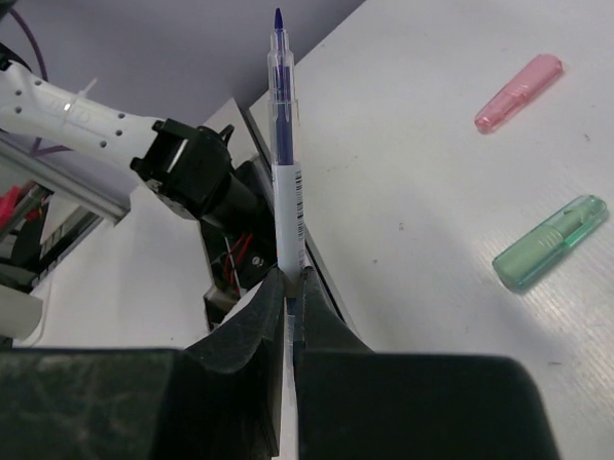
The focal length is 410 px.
Operator: What is the range offset of the point at (151, 207) behind the point at (562, 17)?
Robot: around 12.4 in
Operator: Estimate the distance from the camera to the point at (135, 285).
Robot: around 23.5 in
Operator: What distance separates the point at (604, 164) from the camera?
Robot: around 11.4 in
